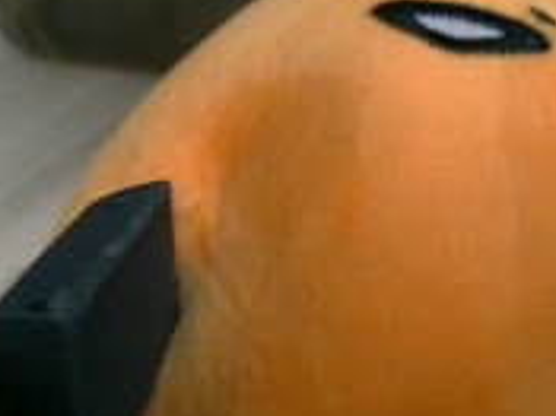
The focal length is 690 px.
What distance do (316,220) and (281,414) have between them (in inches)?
0.99

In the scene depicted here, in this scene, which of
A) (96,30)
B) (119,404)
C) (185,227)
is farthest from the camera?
(96,30)

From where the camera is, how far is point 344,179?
9.0 cm

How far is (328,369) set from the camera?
0.087 meters

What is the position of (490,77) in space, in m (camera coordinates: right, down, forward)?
(0.030, -0.018, 0.093)

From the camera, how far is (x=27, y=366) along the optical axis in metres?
0.065

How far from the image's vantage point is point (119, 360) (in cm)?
7.5

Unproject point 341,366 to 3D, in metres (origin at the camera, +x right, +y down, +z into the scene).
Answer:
(0.008, 0.020, 0.087)

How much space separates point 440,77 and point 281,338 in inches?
1.61

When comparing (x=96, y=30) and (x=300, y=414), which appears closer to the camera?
(x=300, y=414)

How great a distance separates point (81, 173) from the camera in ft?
0.758

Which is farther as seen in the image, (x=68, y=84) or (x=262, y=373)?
(x=68, y=84)

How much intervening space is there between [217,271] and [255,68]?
3.0 cm

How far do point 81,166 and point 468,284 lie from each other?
0.568 ft

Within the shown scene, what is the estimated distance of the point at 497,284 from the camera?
0.283 feet

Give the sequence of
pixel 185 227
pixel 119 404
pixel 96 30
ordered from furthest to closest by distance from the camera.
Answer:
pixel 96 30 → pixel 185 227 → pixel 119 404

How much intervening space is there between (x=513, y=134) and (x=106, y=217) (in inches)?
2.11

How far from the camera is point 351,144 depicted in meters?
0.091

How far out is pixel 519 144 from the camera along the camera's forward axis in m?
0.091

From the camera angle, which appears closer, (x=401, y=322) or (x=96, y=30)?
(x=401, y=322)

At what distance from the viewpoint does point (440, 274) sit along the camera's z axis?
3.39 inches

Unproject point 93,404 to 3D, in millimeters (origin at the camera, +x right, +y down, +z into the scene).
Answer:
(-17, 19, 68)

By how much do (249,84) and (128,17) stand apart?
0.488ft
